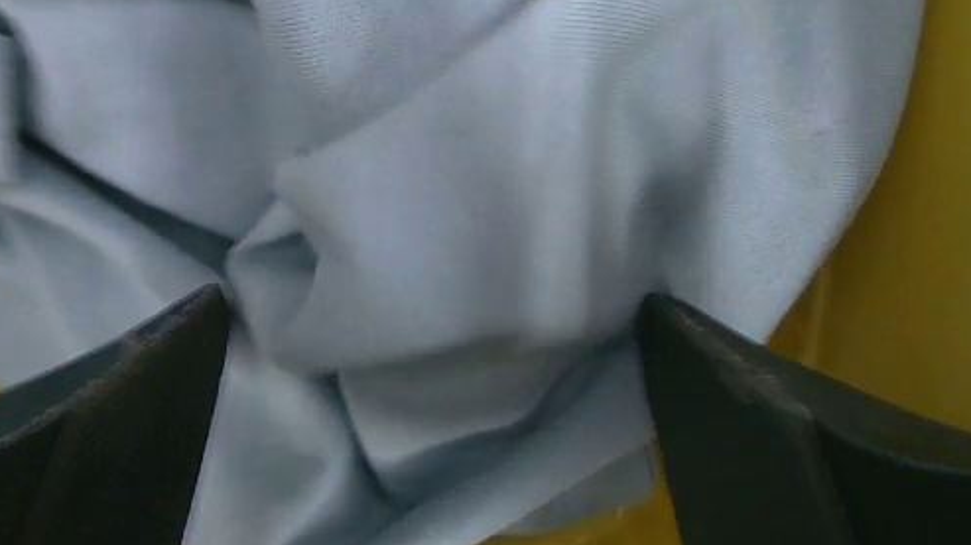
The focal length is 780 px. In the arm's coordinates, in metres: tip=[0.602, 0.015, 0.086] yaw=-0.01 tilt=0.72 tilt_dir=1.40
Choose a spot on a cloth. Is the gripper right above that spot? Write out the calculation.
Cloth: at (418, 38)
Going straight down, the gripper lands at: (439, 303)
Gap right in the picture ≈ -0.004 m
Gap up in the picture ≈ 0.049 m
Picture right, in the arm's axes = (cos(yaw), sin(yaw)) = (cos(-0.01), sin(-0.01)) = (1.000, -0.010)
Picture up, in the arm's axes = (-sin(yaw), cos(yaw)) = (0.010, 1.000)
Move = gap right × picture right + gap up × picture up = -0.004 × (1.000, -0.010) + 0.049 × (0.010, 1.000) = (-0.004, 0.049) m
Target = tip + move = (0.602, 0.015) + (-0.004, 0.049) = (0.598, 0.064) m
Length of the move = √((-0.004)² + 0.049²) = 0.049 m
Lined up (within 0.02 m)? 0.049 ≥ 0.02, so no
